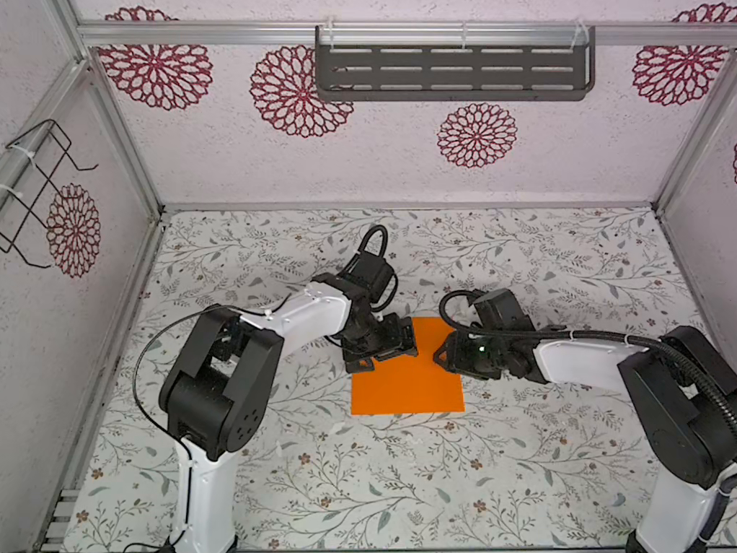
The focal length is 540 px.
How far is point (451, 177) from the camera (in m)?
1.238
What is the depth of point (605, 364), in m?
0.593
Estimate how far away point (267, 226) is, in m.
1.212
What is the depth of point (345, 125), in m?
1.124
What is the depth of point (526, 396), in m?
0.944
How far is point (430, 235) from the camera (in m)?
1.194
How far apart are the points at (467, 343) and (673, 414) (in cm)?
41.0
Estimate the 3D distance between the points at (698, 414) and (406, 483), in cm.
48.1
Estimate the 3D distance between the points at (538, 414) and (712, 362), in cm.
43.3
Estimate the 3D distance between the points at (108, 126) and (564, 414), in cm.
102.0
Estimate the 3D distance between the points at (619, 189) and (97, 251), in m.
1.146
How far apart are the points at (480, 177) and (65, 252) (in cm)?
85.6
